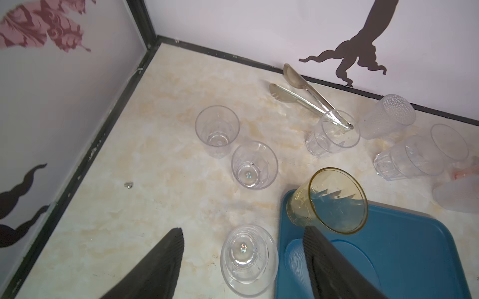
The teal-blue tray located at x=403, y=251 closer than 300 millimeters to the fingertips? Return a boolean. False
